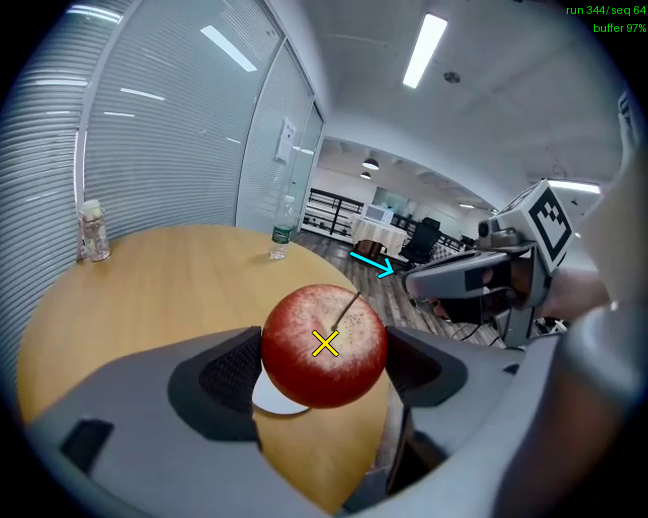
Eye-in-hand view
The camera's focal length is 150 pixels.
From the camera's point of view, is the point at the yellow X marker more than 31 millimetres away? Yes.
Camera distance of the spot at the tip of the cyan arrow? 2695 millimetres.
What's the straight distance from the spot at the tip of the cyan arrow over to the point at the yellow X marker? 2925 millimetres.
